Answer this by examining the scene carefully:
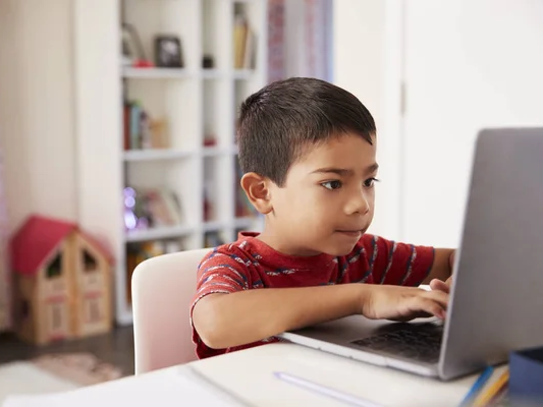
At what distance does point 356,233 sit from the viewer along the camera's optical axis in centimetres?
114

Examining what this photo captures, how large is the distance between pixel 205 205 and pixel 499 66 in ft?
8.58

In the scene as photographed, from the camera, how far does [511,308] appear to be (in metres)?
0.83

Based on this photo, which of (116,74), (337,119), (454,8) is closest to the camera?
(337,119)

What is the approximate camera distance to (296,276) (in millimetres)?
1212

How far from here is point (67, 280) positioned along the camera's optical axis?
378cm

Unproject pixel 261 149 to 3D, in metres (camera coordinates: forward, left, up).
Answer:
(1.24, 0.02, 0.09)

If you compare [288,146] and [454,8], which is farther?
[454,8]

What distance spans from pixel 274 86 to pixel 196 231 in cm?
305

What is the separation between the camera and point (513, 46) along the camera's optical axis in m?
2.05

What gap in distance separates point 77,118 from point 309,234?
3204 millimetres

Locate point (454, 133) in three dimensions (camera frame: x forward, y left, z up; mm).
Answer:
(2256, -530, 202)

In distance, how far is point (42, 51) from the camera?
3.99 meters

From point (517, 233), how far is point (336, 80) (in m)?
1.89

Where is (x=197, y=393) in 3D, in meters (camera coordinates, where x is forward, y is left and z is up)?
(0.80, 0.08, -0.20)

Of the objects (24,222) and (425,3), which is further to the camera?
(24,222)

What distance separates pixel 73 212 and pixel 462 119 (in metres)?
2.57

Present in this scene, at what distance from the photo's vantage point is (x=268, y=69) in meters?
5.18

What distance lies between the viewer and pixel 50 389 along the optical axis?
9.92 ft

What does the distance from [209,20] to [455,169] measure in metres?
2.48

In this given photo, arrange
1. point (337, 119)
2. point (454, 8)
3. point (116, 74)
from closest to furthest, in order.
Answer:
point (337, 119), point (454, 8), point (116, 74)

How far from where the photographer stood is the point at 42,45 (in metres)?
3.99
